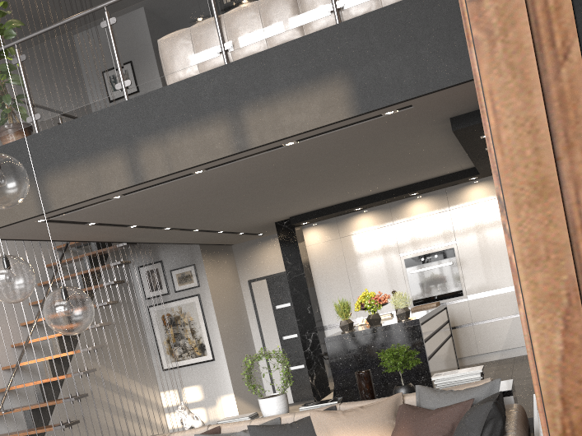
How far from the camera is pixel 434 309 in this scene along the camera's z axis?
7.45 m

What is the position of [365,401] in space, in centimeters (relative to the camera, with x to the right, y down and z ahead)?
(48, 117, 455)

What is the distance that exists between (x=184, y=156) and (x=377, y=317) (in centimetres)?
240

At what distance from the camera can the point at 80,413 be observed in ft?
28.3

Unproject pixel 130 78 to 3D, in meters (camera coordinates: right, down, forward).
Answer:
(-1.19, -1.01, 5.67)

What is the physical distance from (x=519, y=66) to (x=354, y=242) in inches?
365

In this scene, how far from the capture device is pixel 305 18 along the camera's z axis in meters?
5.26

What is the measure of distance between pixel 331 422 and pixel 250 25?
2.82 meters

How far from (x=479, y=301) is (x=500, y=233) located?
2.92ft

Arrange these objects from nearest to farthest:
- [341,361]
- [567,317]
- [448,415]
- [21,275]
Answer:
[567,317] → [21,275] → [448,415] → [341,361]

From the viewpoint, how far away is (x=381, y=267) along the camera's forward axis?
9715 millimetres

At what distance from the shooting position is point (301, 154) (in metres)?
5.87

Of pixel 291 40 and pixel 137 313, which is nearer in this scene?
pixel 291 40

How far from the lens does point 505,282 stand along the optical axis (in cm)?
921

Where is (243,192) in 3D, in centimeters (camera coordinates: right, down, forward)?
(-45, -22, 699)

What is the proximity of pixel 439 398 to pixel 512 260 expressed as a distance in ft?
11.5

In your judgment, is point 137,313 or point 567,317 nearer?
point 567,317

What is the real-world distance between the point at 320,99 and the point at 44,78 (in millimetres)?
2260

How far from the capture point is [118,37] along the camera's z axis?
571cm

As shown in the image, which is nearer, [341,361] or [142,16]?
[142,16]

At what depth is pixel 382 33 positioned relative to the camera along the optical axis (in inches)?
197

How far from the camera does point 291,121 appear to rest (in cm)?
518

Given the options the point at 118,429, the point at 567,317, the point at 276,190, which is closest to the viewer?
the point at 567,317
